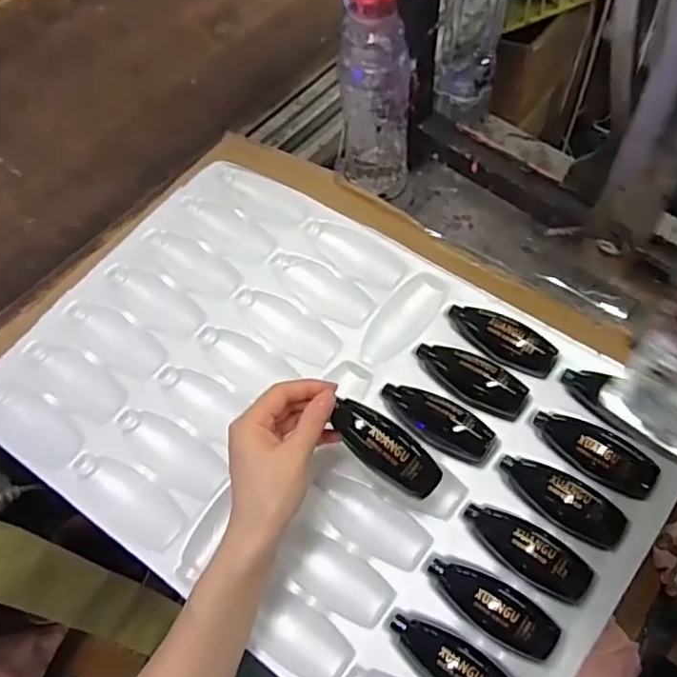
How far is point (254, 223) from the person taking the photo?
627 millimetres

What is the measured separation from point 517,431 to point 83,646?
3.400 feet

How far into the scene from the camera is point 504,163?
60.5 cm

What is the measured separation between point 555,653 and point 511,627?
43mm

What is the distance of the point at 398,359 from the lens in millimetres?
541

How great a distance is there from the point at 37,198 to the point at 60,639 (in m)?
0.751

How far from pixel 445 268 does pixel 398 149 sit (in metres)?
0.125

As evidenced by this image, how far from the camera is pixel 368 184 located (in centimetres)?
67.2

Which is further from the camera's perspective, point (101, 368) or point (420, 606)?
point (101, 368)

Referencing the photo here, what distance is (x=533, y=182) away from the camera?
0.590 metres

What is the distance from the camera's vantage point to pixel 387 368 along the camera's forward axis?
0.536 m

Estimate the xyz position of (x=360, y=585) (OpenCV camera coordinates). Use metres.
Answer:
(0.017, 0.189, 0.438)

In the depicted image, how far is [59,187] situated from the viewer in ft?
2.588

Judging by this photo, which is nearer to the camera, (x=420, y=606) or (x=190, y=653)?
(x=190, y=653)

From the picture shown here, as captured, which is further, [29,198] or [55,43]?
[55,43]

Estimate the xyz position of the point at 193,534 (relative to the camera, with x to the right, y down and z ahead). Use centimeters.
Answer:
(-11.5, 15.9, 47.4)

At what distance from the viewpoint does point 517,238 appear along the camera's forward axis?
63.8 centimetres

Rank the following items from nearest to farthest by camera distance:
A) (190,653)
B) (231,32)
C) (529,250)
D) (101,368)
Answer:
(190,653) < (101,368) < (529,250) < (231,32)

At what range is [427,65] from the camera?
609 millimetres

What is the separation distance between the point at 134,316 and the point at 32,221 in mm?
275

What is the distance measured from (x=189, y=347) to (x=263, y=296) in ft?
0.273

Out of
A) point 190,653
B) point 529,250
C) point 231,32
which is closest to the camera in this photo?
point 190,653

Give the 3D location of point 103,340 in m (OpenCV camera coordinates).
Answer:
(-0.215, 0.006, 0.578)
